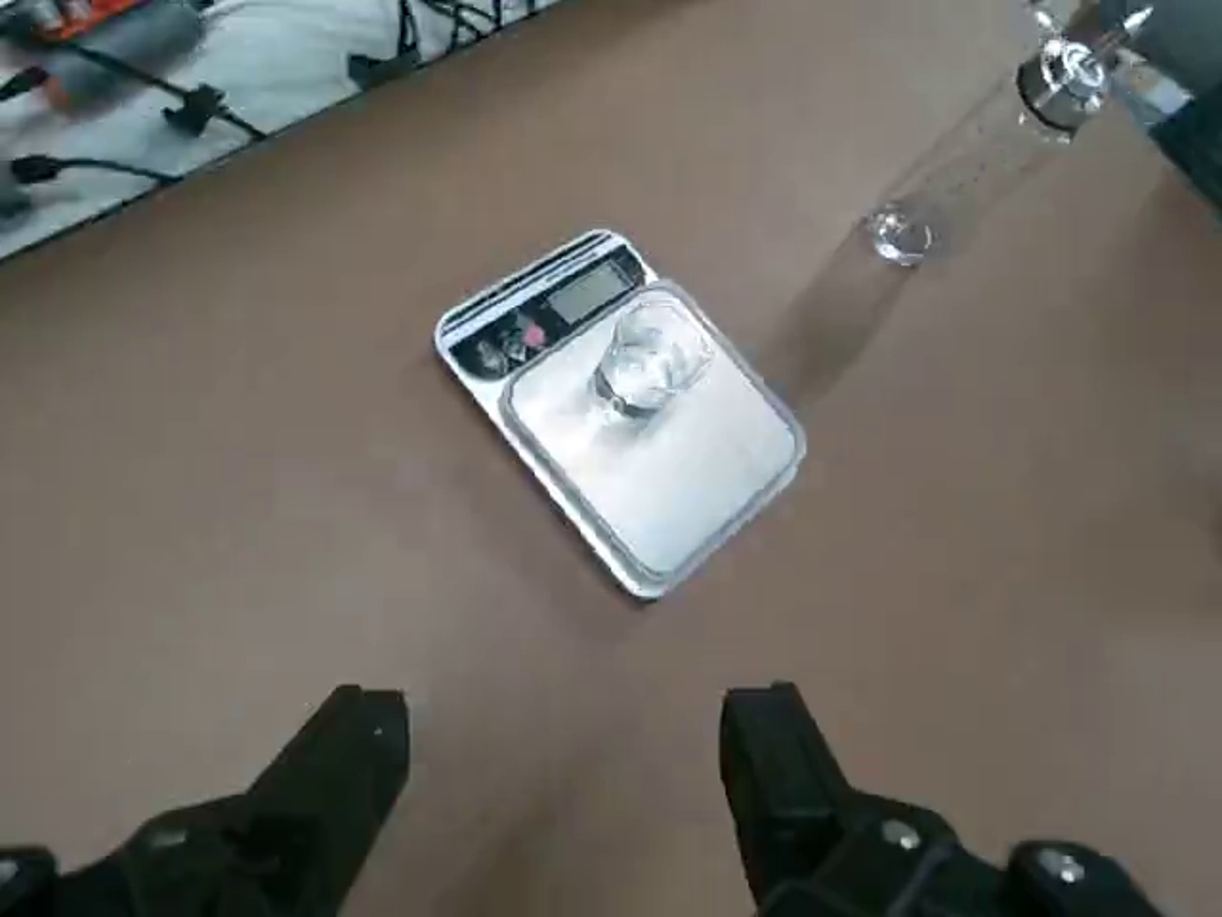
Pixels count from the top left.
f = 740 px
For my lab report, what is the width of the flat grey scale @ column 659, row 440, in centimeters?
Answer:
20.5 cm wide.
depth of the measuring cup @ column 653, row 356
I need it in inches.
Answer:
That's 17.5 in.
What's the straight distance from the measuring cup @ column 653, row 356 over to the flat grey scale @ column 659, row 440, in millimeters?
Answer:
Estimated: 52 mm.
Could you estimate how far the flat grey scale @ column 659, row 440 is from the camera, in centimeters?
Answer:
Depth: 43.2 cm.
